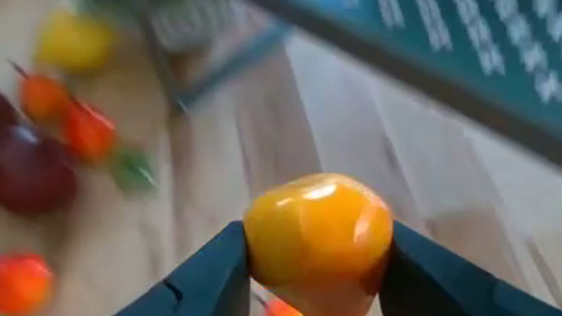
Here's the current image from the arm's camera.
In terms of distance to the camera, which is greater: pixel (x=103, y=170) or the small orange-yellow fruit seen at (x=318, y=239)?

pixel (x=103, y=170)

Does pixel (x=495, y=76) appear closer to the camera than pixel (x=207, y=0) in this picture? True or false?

true

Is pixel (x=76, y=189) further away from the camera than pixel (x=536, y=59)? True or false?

true

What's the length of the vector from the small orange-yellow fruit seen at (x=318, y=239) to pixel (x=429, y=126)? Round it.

22 cm

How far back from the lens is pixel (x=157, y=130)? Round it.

30 cm

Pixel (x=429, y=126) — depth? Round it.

28 cm

